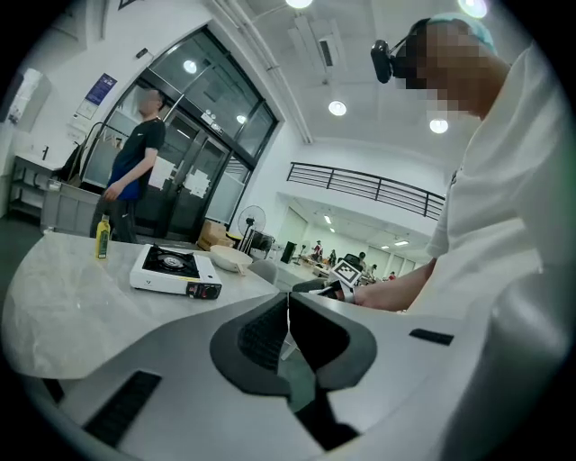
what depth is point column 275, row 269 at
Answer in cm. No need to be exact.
115 centimeters

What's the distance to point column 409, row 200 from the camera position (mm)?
3022 millimeters

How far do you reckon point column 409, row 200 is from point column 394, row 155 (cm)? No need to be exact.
159 centimeters

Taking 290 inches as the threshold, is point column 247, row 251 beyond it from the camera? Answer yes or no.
no

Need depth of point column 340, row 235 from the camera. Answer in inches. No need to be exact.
253 inches

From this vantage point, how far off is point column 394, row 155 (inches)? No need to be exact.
132 inches

